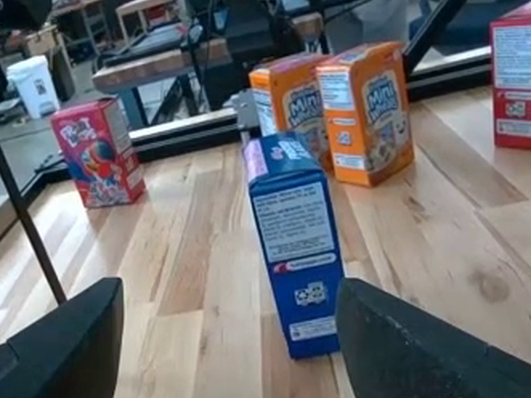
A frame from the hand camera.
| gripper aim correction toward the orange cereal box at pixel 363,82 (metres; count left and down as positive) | [-0.15, -0.01] |
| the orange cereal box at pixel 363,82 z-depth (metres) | 0.47 |
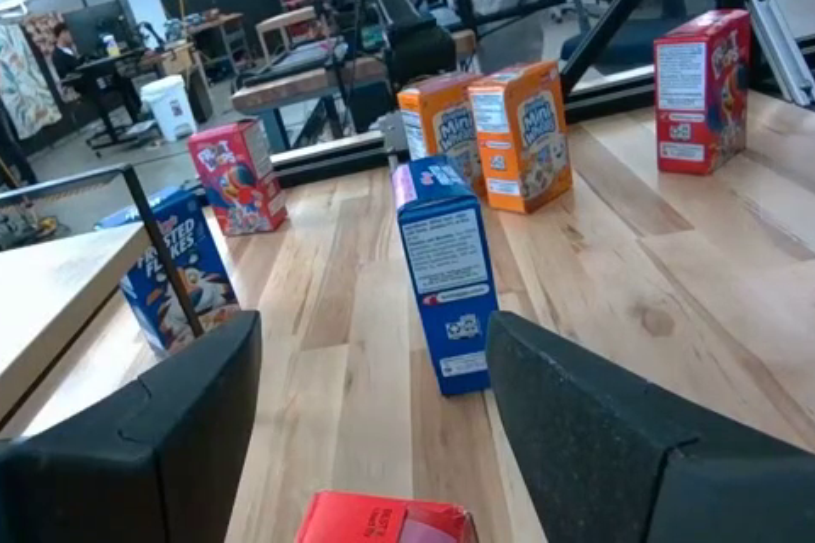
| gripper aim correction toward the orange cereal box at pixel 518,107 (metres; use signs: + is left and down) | [-0.15, 0.00] |
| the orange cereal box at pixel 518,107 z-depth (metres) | 0.47 |
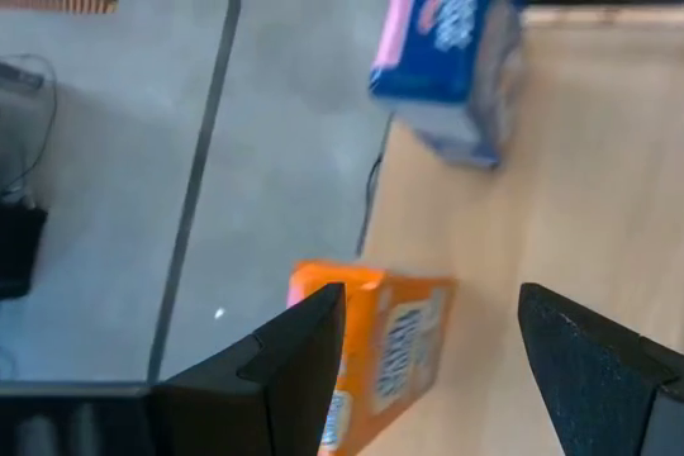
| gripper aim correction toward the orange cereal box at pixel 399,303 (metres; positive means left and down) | [0.01, 0.03] |
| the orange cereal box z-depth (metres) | 0.17 |
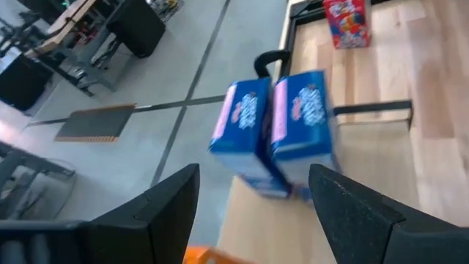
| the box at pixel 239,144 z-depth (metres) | 0.18 |
